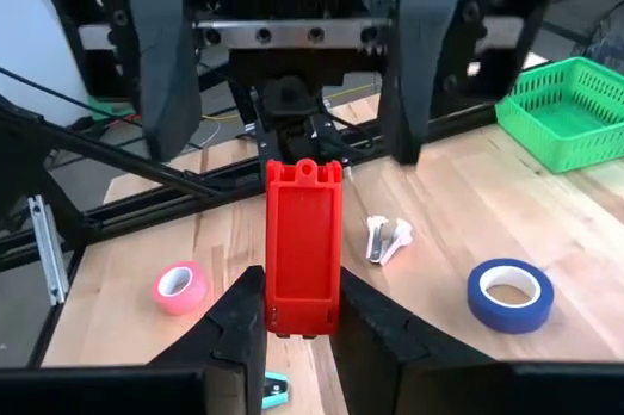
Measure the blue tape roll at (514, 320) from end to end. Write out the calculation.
Physical span ~ 6.4 cm
Opposite edges: (511, 259), (511, 333)
Span in the image = 333 - 259 = 74 px
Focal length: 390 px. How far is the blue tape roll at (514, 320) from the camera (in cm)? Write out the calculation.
Distance from the camera = focal length * physical span / span in the image = 390 * 6.4 / 74 = 33.7 cm
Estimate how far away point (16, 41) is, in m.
2.915
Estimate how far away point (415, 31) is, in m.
0.112
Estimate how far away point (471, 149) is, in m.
0.500
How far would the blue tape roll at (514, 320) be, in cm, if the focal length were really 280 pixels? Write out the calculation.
Distance from the camera = focal length * physical span / span in the image = 280 * 6.4 / 74 = 24.2 cm
